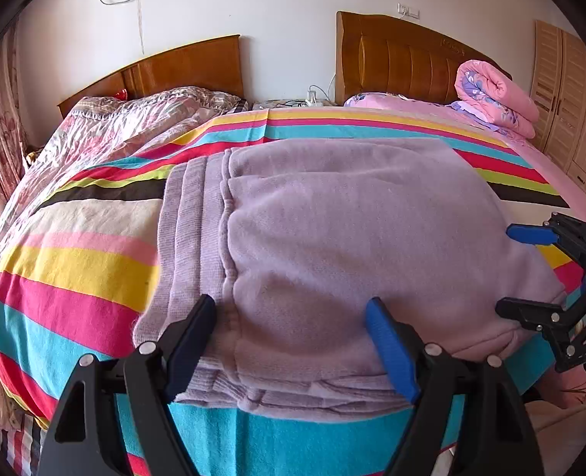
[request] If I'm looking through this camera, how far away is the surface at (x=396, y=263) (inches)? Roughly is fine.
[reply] 5 inches
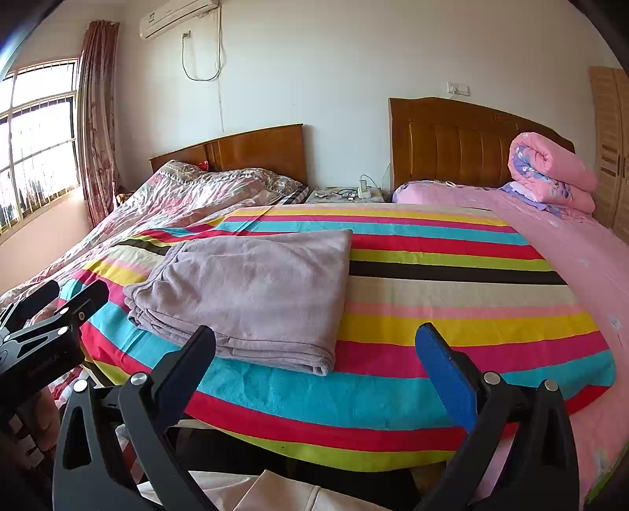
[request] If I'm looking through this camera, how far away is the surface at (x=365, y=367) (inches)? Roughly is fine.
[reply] 9 inches
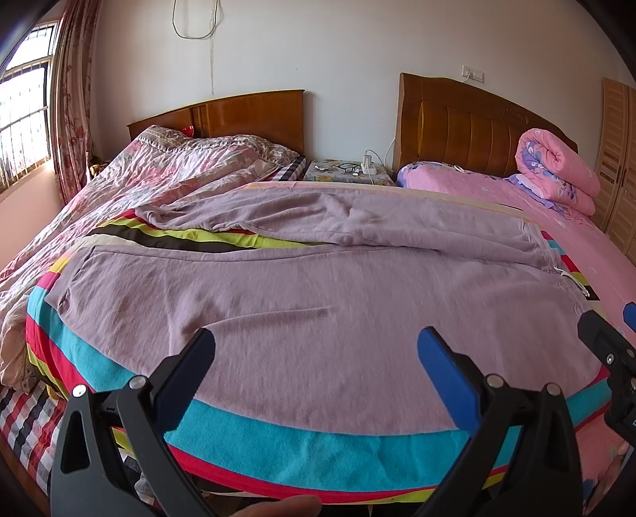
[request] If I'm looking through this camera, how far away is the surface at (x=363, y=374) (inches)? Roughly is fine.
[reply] 8 inches
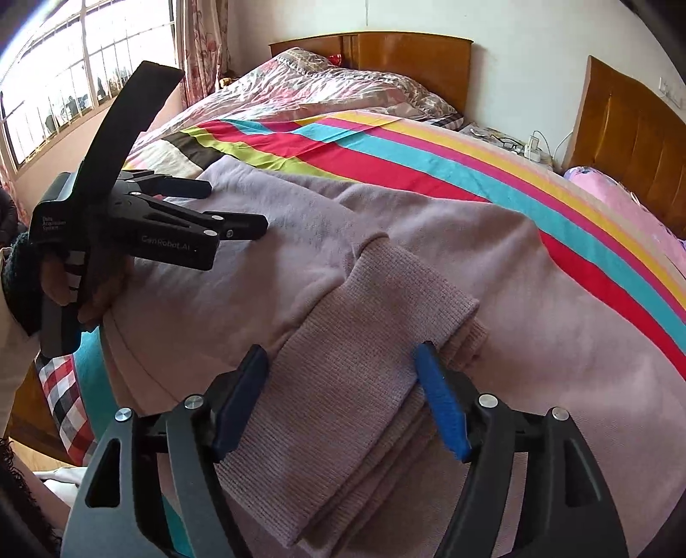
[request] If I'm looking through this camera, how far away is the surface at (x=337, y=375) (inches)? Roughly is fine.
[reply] 4 inches
